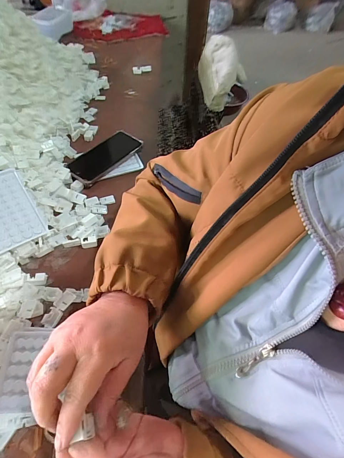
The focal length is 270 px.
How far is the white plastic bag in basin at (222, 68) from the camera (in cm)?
95.6
